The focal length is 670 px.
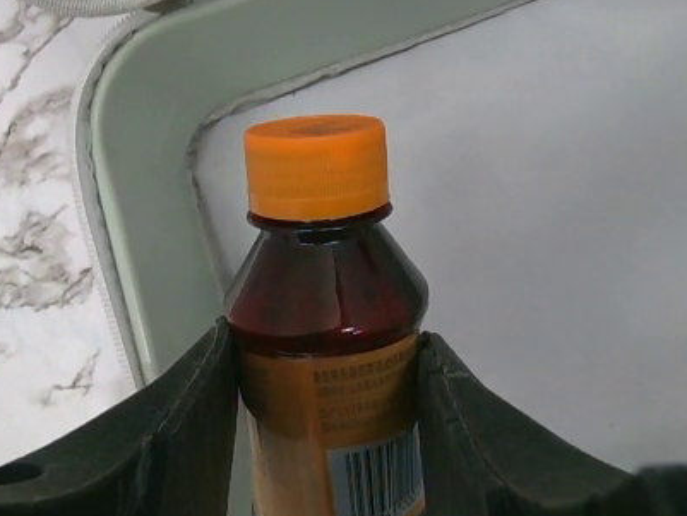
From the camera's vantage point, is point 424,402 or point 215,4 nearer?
point 424,402

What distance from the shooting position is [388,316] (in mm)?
128

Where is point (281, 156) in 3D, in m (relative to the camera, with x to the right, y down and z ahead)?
(-0.011, -0.019, 0.124)

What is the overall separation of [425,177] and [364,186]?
138 millimetres

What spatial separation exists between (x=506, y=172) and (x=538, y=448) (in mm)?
188

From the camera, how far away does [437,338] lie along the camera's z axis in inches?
5.23

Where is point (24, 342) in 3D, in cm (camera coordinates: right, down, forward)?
(-13.5, 3.6, 28.8)

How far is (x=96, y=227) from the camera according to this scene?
7.75 inches

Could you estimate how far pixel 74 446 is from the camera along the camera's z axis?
0.082 meters

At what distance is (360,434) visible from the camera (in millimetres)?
131

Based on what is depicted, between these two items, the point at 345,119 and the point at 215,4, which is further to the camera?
the point at 215,4

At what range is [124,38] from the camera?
0.197m

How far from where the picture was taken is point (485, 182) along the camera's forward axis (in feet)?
0.843

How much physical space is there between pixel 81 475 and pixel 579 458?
0.056 meters

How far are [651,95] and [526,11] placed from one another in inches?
2.26

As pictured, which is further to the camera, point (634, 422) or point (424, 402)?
point (634, 422)

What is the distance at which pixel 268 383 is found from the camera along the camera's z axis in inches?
5.13

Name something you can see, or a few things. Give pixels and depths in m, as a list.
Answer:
- small medicine bottle [322, 340]: 0.125 m
